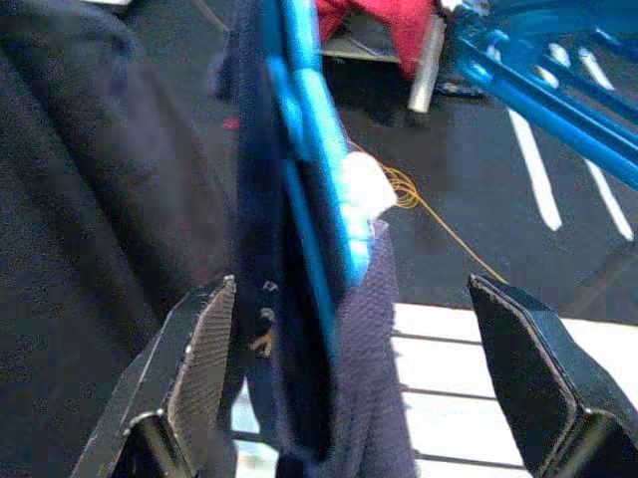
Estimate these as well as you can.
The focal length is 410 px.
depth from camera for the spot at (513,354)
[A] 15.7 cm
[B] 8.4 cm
[B]
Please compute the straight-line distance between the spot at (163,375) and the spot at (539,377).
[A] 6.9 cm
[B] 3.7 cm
[A]
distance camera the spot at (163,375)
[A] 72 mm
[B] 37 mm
[A]
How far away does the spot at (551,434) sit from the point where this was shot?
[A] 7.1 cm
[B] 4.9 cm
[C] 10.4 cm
[A]
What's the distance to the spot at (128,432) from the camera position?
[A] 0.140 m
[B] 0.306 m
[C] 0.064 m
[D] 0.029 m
[C]
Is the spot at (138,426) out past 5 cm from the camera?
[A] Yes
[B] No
[A]
